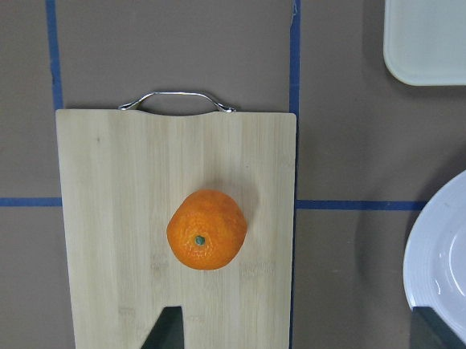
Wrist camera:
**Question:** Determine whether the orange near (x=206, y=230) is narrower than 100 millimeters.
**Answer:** Yes

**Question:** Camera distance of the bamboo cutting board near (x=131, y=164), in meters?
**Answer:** 0.383 meters

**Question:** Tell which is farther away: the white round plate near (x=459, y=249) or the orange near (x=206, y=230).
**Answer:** The white round plate

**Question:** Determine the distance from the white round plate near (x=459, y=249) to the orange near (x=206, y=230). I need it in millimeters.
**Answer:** 262 millimeters

